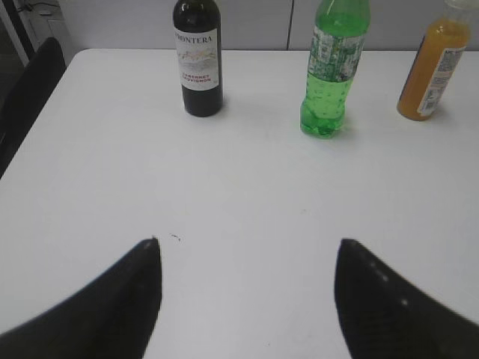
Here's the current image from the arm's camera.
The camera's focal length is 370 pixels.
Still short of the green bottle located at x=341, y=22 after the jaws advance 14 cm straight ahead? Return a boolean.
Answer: true
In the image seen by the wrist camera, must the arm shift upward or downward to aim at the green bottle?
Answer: up
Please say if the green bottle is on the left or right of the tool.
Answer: right
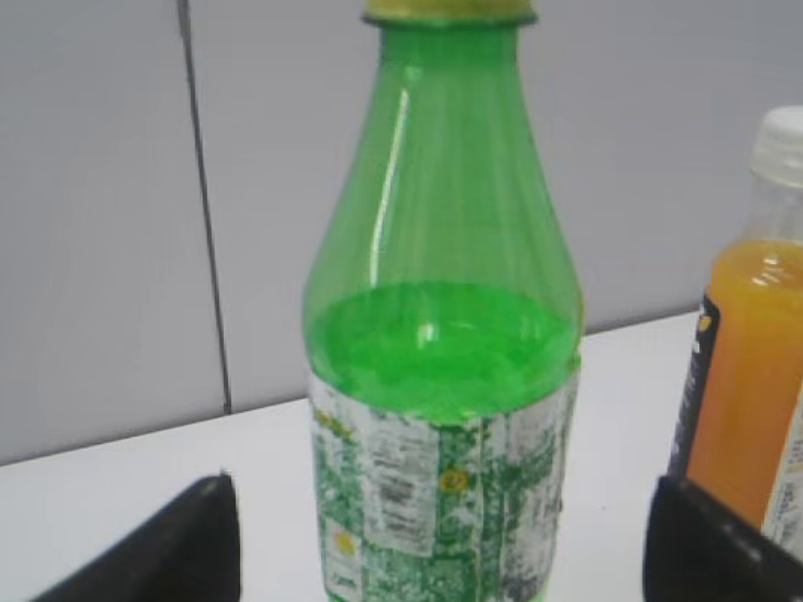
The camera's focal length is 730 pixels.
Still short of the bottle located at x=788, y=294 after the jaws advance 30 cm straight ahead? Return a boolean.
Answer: false
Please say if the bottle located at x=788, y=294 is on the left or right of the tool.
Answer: right
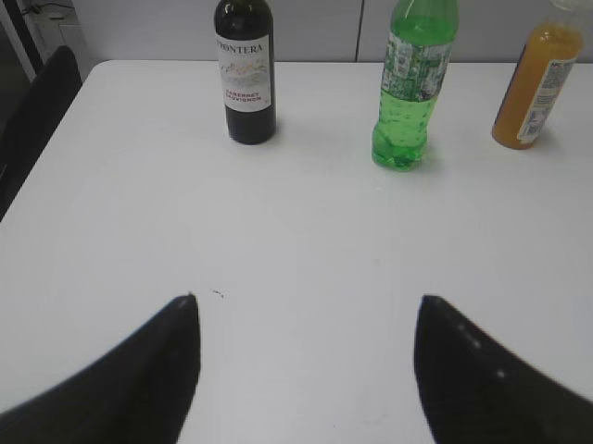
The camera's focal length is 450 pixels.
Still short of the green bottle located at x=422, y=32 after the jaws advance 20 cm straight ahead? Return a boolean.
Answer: true
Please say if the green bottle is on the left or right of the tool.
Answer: right
